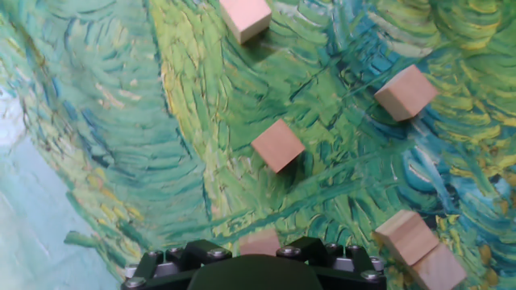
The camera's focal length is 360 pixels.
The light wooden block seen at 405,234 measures 3.3 centimeters across.
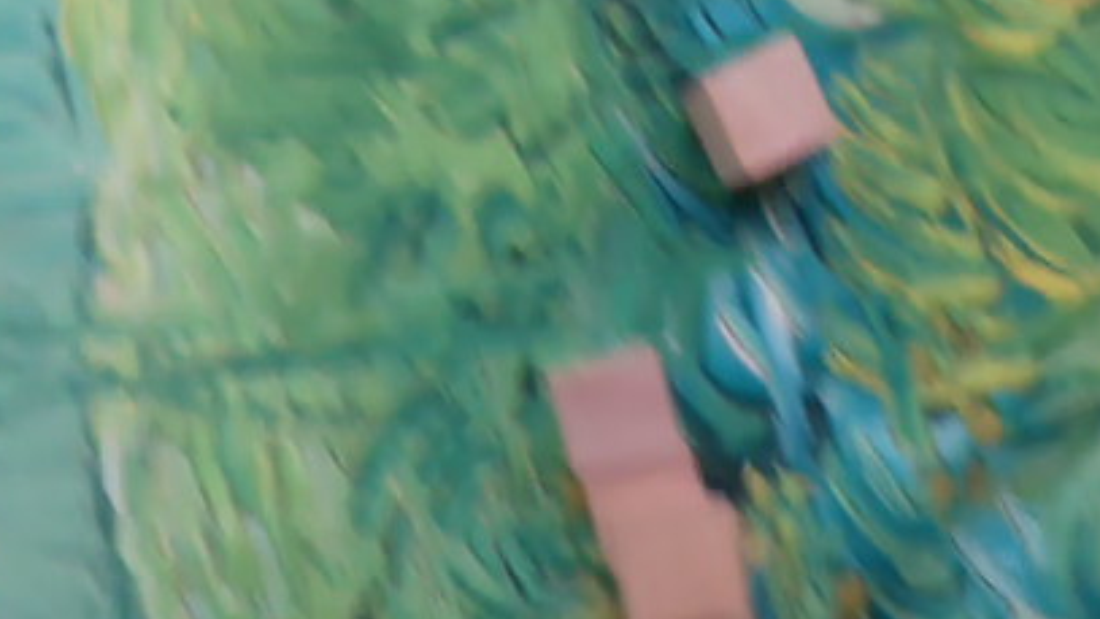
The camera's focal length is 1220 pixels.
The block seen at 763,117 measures 3.6 centimeters across.
